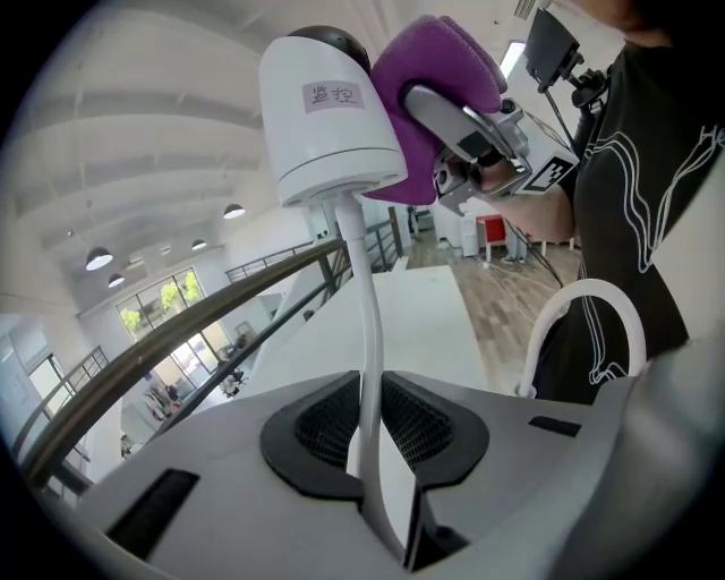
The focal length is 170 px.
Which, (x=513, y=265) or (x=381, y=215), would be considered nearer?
(x=513, y=265)

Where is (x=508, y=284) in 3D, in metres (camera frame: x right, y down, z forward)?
(1.897, -0.052, 1.957)

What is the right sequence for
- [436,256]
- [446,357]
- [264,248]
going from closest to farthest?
[446,357]
[436,256]
[264,248]

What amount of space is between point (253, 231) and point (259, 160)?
246.2 cm

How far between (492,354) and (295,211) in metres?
5.486

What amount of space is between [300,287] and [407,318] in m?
2.761

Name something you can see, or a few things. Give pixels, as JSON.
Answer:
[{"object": "thin white cord", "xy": [370, 341]}]

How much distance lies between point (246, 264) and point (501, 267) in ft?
26.365

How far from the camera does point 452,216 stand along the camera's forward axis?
11.839ft

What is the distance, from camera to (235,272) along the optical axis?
6.469 m

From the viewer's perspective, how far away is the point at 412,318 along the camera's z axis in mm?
601

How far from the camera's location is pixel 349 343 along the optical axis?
1.869 ft

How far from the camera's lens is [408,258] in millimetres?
4130

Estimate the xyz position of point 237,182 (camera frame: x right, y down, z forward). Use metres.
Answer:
(-4.099, -3.317, 4.084)

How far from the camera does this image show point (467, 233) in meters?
3.112

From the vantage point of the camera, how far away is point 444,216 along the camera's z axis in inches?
164.62

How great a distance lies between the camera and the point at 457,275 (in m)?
2.655

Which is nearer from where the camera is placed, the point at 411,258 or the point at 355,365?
the point at 355,365
